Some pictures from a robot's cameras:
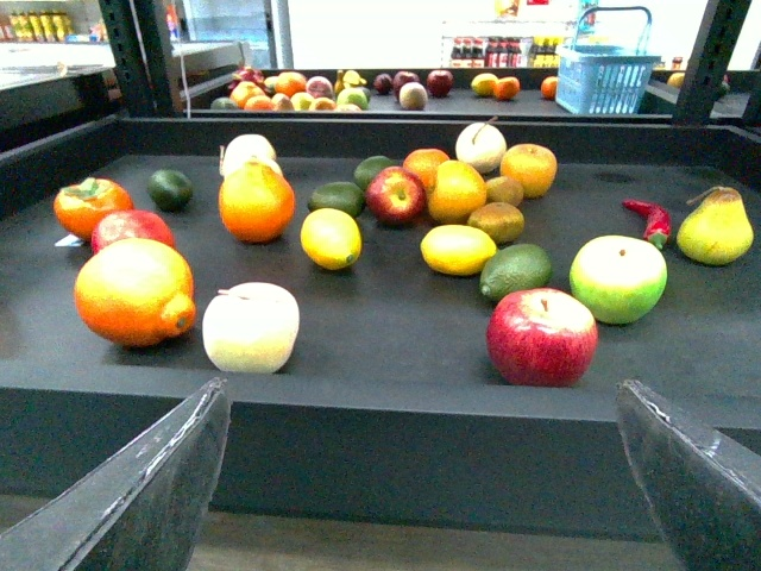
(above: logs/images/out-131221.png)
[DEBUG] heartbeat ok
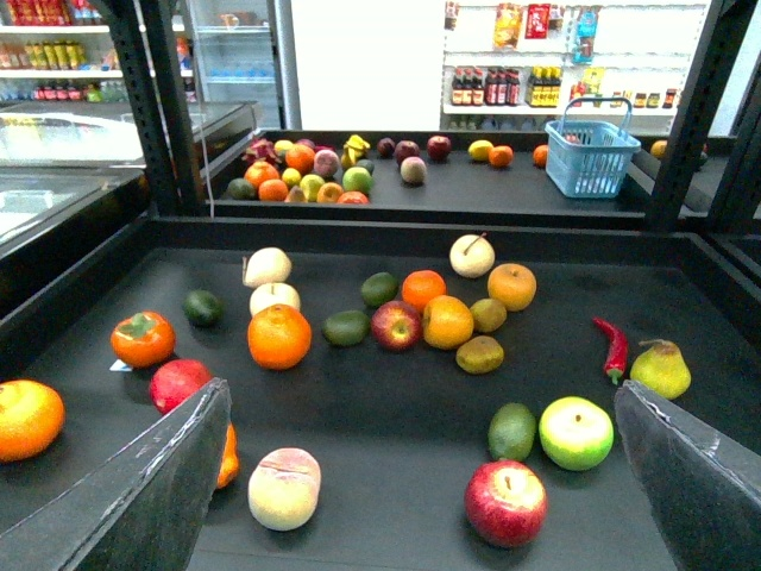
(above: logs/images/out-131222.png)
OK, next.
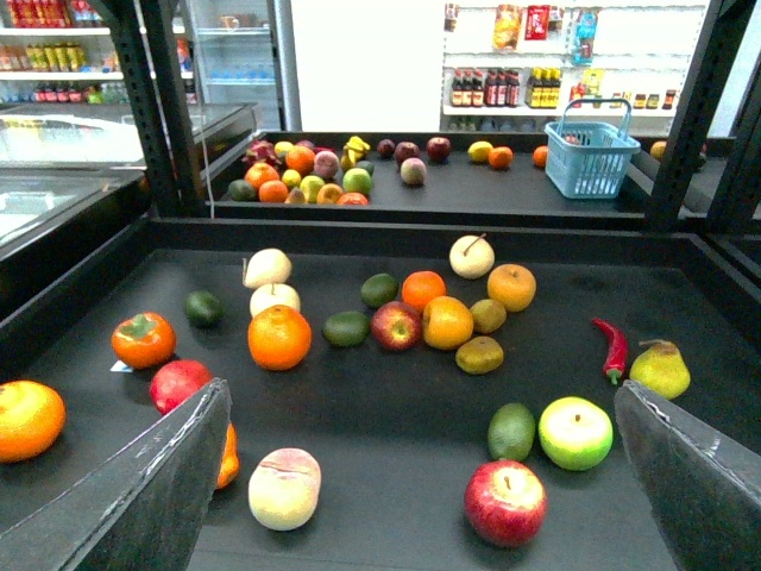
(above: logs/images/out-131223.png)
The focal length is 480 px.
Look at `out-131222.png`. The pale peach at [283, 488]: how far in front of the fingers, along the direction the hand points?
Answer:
The forward offset of the pale peach at [283, 488] from the gripper's fingertips along the approach axis is 0.245 m.
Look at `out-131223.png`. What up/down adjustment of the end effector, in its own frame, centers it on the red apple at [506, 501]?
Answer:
In gripper coordinates, the vertical delta from the gripper's pointing axis to the red apple at [506, 501] is 0.354 m down.
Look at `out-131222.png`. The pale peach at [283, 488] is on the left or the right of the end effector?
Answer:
The lateral correction needed for the pale peach at [283, 488] is to the left.
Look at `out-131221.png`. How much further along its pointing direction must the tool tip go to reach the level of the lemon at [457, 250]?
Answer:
The approach-axis offset between the TCP and the lemon at [457, 250] is 0.400 m.
